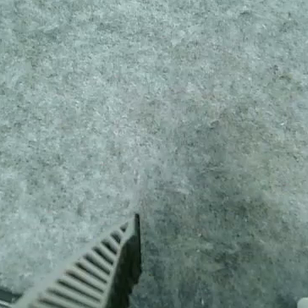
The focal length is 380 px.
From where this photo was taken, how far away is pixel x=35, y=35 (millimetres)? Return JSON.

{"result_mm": 189}

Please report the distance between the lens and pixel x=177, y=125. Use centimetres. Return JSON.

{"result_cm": 18.7}

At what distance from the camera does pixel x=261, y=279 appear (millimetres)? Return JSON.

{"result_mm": 165}

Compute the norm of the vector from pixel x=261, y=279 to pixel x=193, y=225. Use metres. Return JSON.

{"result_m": 0.038}

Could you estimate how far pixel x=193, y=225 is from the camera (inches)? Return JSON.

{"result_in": 6.7}

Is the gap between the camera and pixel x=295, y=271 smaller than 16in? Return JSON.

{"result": true}

